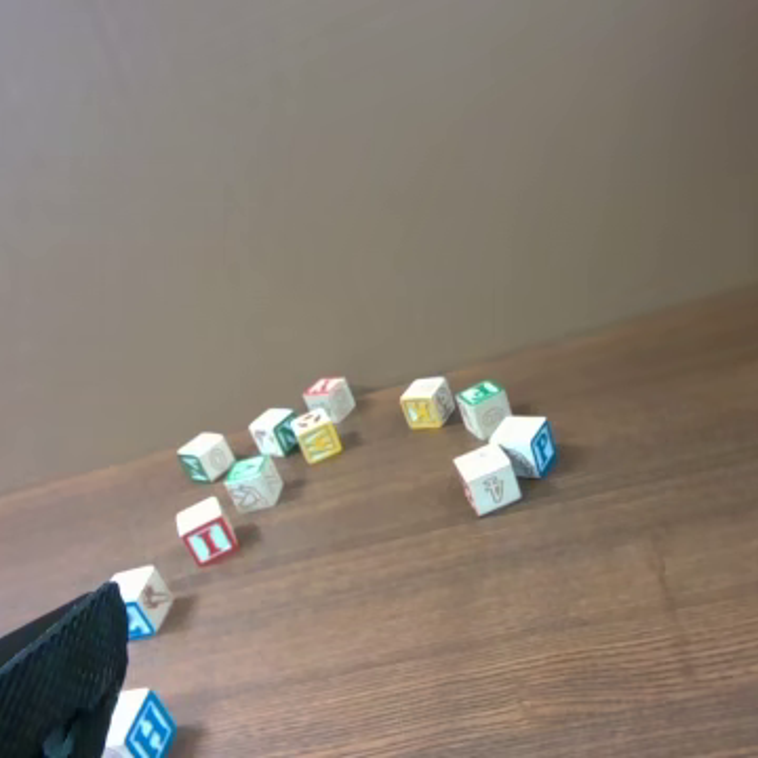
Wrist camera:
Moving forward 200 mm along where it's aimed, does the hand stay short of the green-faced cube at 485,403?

yes

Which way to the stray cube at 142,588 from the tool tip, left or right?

The answer is left.

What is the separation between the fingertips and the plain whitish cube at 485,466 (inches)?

I estimate 12.9 in.

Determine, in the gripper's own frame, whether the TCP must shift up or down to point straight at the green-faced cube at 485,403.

You'd move down.

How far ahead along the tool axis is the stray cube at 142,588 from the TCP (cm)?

Approximately 25.1 cm.

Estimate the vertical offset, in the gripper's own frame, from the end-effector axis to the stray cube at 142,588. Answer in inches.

It's 8.6 in down in the gripper's frame.

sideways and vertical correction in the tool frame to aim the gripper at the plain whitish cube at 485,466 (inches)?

Go 0.6 in right and 6.1 in down.

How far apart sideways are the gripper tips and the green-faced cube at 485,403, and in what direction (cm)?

Close to 1.8 cm right.

